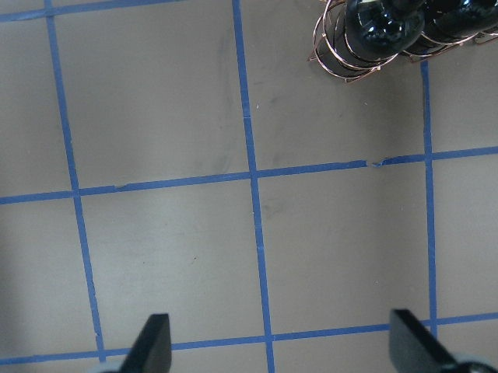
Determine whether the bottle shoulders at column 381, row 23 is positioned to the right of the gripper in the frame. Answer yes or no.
yes
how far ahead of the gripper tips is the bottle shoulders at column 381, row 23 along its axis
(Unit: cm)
15.9 cm
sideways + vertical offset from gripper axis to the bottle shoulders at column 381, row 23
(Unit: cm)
right by 9.8 cm, up by 18.2 cm
